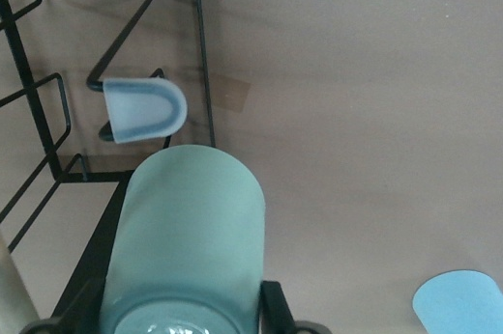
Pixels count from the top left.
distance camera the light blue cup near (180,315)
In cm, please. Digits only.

12

